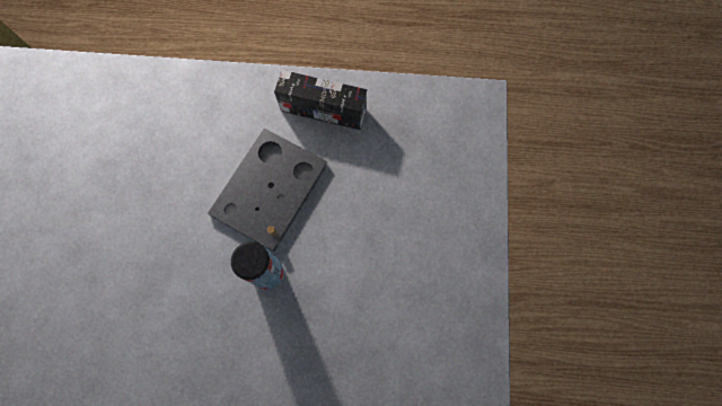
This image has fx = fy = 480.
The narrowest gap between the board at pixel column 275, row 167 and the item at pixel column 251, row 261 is 0.009 m.
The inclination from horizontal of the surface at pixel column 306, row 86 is 0°.
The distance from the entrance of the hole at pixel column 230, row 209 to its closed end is 0.004 m.
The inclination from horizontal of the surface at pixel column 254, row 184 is 0°.
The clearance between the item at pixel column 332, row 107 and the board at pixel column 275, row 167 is 0.046 m.
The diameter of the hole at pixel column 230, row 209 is 0.022 m.
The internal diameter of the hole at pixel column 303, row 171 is 0.034 m.
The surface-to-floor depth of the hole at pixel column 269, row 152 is 0.015 m.
